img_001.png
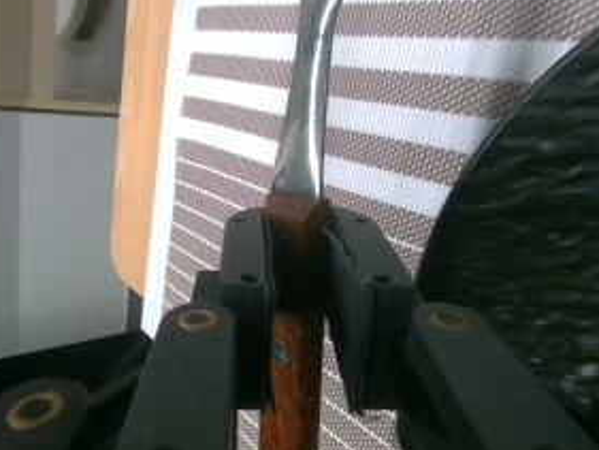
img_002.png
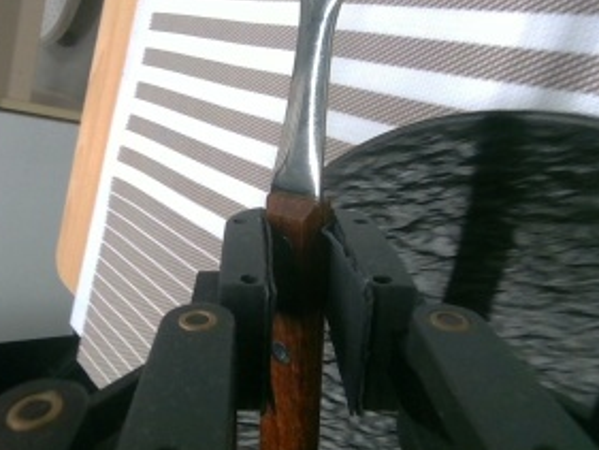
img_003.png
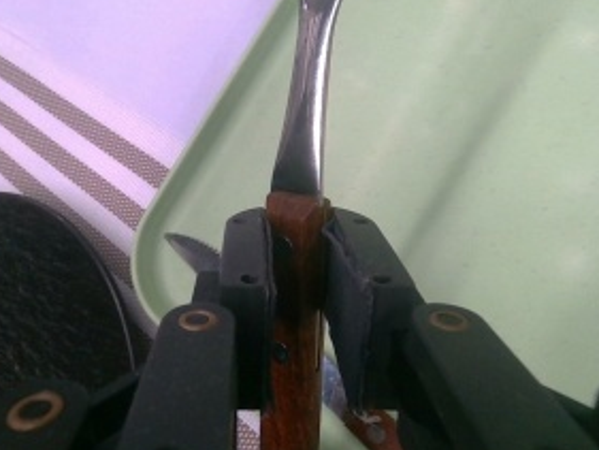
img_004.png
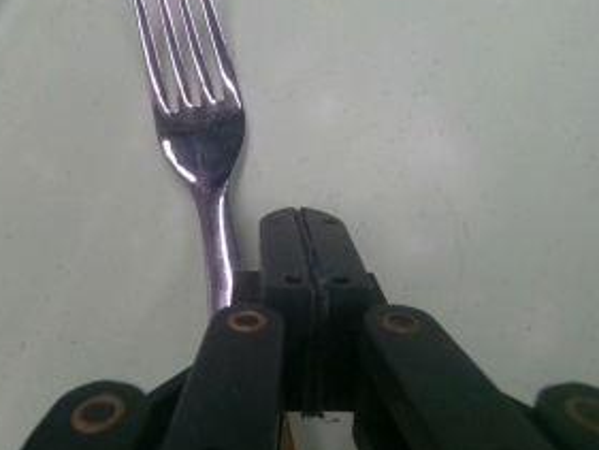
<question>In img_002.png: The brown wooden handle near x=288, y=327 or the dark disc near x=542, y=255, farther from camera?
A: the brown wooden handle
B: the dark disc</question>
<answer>B: the dark disc</answer>
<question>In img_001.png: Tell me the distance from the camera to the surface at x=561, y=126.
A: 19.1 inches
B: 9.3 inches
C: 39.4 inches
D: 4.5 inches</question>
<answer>D: 4.5 inches</answer>
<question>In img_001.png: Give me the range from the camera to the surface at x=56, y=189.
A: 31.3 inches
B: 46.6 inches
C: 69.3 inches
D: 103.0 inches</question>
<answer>B: 46.6 inches</answer>
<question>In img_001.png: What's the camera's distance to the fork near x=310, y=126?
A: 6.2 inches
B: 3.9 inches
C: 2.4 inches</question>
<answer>B: 3.9 inches</answer>
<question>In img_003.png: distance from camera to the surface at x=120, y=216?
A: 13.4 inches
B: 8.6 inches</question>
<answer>B: 8.6 inches</answer>
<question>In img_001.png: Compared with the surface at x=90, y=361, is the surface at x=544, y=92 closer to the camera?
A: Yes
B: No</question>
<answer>A: Yes</answer>
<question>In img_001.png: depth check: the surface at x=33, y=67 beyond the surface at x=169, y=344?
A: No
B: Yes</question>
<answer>B: Yes</answer>
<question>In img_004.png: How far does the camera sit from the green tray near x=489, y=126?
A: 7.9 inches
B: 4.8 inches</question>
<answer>B: 4.8 inches</answer>
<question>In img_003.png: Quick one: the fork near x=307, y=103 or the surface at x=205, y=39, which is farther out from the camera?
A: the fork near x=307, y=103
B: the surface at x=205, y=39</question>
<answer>B: the surface at x=205, y=39</answer>
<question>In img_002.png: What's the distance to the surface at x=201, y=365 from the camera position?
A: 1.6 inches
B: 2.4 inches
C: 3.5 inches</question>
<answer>B: 2.4 inches</answer>
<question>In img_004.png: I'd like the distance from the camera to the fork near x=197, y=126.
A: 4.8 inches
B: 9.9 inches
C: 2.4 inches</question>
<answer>A: 4.8 inches</answer>
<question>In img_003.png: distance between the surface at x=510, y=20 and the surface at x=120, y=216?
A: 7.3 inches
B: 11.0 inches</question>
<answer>A: 7.3 inches</answer>
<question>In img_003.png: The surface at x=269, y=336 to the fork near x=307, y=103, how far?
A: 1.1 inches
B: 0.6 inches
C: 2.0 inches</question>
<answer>C: 2.0 inches</answer>
